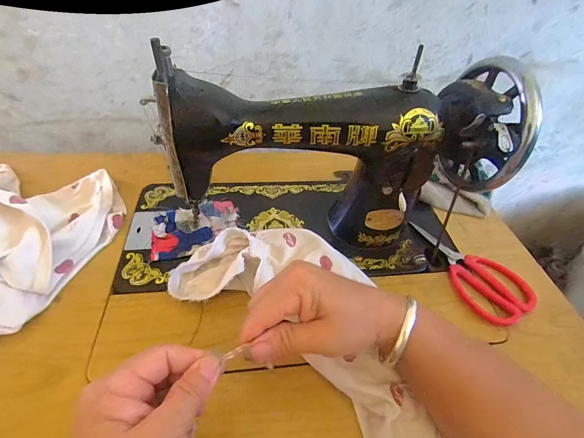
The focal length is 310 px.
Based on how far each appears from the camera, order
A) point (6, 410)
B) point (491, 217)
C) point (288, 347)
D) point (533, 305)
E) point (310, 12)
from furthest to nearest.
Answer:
point (310, 12) → point (491, 217) → point (533, 305) → point (6, 410) → point (288, 347)

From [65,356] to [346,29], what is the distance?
0.61 metres

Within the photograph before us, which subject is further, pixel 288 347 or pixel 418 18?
pixel 418 18

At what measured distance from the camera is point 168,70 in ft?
0.86

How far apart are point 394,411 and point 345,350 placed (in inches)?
3.38

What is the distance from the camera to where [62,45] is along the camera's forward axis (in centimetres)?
49.2

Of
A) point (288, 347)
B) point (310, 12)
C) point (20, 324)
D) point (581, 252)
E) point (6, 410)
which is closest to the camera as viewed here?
point (288, 347)

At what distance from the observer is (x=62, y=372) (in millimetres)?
270

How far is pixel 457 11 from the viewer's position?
542mm

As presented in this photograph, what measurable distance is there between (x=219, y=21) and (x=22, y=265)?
44.6 cm

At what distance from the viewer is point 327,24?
0.53m

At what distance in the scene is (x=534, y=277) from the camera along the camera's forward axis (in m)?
0.38

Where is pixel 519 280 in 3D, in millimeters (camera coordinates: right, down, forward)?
(273, 74, 366)

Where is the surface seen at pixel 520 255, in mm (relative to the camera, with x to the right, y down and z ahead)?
(303, 49, 406)

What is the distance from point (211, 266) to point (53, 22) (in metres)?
0.47

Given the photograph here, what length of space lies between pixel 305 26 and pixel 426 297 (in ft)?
1.56

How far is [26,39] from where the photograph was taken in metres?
0.47

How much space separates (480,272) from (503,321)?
66 millimetres

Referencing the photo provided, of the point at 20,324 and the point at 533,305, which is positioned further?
the point at 533,305

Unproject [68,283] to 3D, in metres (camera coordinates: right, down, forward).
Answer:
(-0.240, 0.069, 0.328)

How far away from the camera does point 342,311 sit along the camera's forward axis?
21.0cm

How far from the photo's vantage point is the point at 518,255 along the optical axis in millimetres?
406

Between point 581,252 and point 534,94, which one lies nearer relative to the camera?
point 534,94
